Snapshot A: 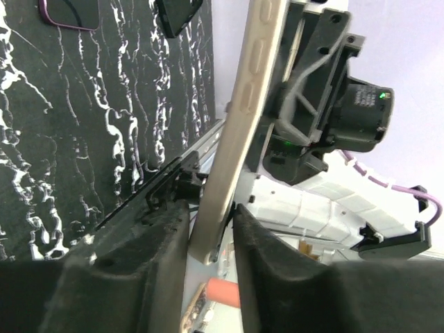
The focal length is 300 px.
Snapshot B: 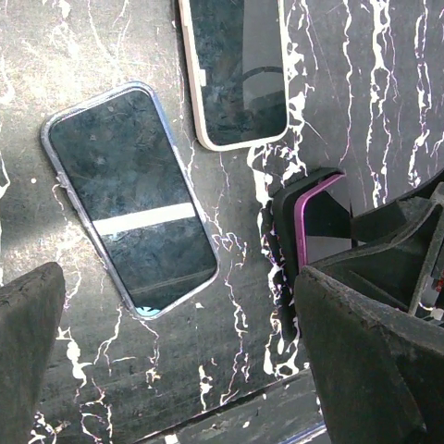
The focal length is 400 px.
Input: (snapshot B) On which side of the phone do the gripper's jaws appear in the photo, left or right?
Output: right
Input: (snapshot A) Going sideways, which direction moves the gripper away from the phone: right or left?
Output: right
